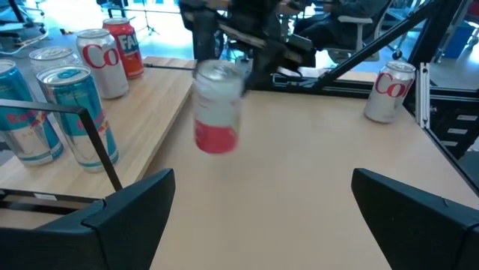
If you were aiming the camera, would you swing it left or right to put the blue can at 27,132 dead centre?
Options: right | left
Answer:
left
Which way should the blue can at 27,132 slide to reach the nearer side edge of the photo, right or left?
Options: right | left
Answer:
left
